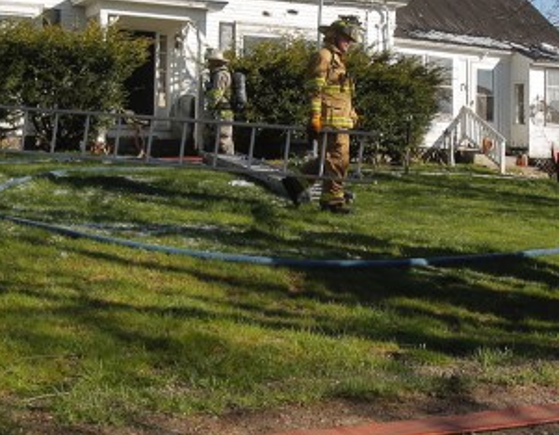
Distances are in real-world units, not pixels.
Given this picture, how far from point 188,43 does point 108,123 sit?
5296mm

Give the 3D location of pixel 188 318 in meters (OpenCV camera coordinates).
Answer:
(-0.54, 0.60, 7.09)

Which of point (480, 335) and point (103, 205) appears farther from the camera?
point (103, 205)

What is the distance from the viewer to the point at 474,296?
8765 mm

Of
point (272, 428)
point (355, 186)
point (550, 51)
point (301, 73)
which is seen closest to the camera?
point (272, 428)

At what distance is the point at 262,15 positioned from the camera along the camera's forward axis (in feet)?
86.1

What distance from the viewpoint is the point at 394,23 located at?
29.2 metres

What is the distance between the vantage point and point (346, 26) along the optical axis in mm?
11838

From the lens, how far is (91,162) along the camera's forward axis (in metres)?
14.2

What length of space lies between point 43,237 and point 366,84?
14455 millimetres

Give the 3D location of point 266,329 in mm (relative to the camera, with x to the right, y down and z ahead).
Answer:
(-77, 666, 7098)

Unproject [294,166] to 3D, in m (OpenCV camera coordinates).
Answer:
(0.16, -0.55, 13.01)

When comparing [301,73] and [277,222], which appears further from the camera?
[301,73]

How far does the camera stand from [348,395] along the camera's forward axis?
597cm

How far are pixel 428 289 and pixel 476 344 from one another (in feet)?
4.74

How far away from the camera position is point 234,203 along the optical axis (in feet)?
38.7

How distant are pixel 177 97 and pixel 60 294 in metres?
18.8

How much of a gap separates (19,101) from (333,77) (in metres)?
8.74

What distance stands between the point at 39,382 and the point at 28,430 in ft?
2.30

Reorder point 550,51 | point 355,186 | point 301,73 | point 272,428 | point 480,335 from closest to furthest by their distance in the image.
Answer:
point 272,428 → point 480,335 → point 355,186 → point 301,73 → point 550,51

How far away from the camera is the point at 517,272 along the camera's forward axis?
32.2 ft

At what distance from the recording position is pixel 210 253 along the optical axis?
8.75 metres
